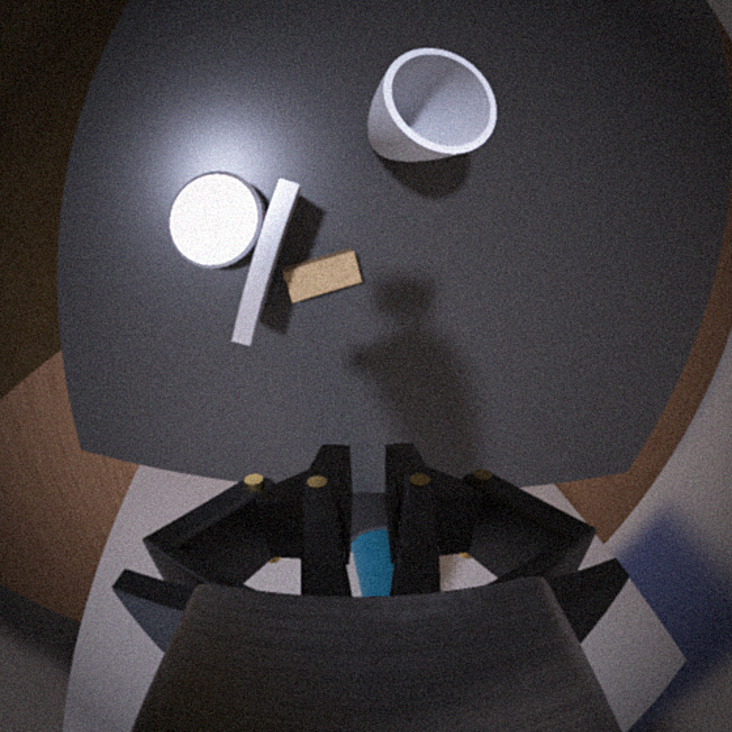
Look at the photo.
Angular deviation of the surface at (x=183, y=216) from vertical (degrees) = 90
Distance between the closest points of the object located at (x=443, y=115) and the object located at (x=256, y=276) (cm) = 6.8
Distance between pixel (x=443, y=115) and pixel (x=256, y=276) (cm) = 20.3
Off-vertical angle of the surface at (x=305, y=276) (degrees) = 90
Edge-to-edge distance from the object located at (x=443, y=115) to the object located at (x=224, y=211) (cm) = 10.5
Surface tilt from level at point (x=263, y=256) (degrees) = 0
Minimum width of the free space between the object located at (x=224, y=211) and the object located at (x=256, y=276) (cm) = 0.6
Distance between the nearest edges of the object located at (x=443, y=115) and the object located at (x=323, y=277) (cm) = 8.9
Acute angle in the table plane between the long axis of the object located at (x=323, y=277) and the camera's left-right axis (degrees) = 14
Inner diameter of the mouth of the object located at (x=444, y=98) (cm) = 7.0
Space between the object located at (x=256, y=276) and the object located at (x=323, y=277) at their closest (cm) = 0.8
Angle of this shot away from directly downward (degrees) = 28
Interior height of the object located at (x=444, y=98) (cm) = 11.4
